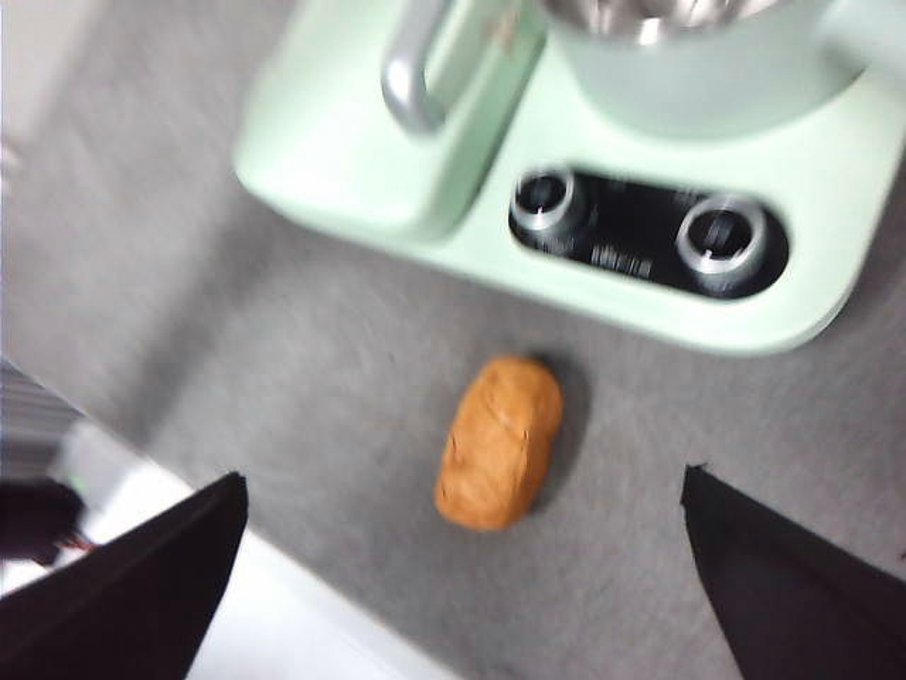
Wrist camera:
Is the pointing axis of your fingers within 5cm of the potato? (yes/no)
No.

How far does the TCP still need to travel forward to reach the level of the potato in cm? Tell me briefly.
Only counting the approach direction, the potato is forward of the fingertip plane by 17.2cm.

